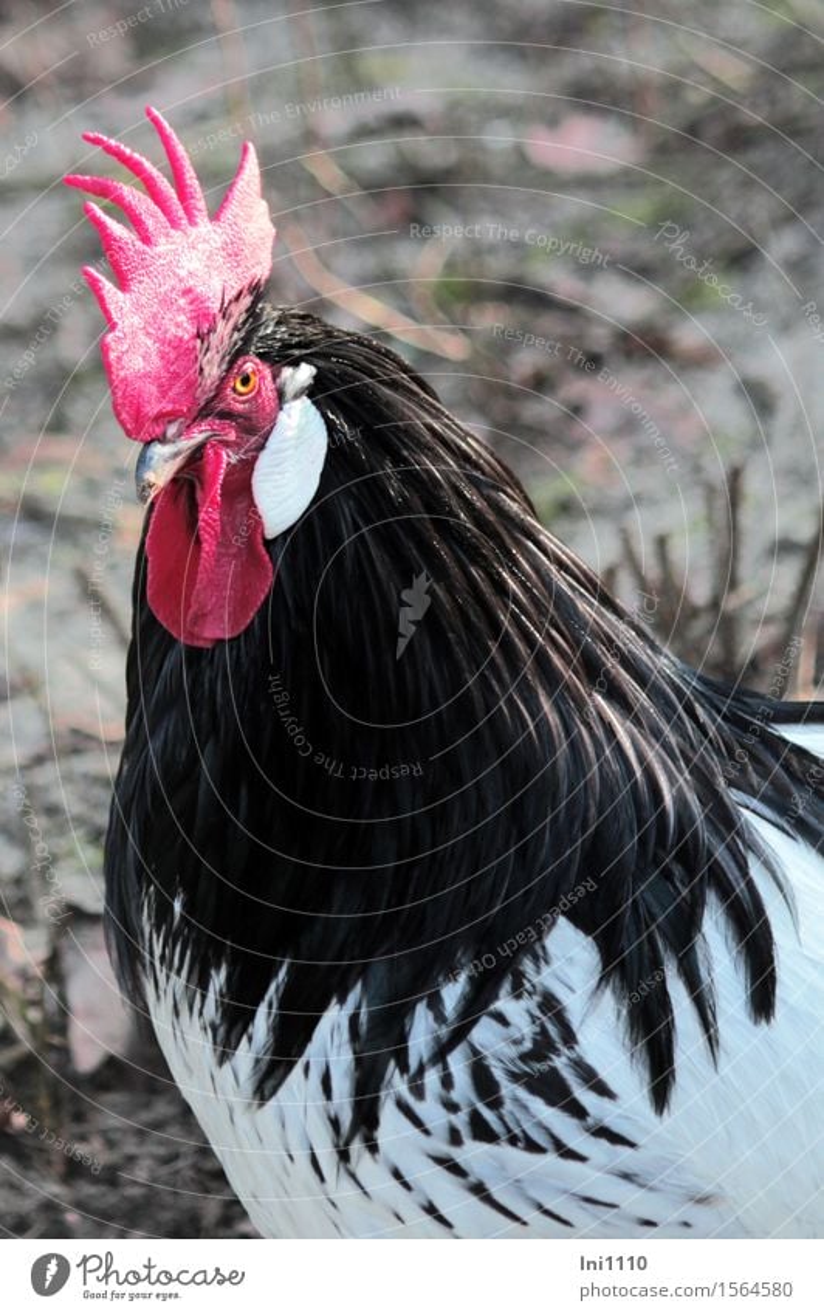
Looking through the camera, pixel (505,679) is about 67 cm away.
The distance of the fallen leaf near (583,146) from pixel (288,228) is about 16 cm.
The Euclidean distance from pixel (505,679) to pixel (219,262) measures 15 cm.
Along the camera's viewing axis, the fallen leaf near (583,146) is 111 cm out.
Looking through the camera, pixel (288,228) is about 110 cm away.
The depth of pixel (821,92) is 109 cm.
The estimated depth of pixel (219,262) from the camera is 66 cm.
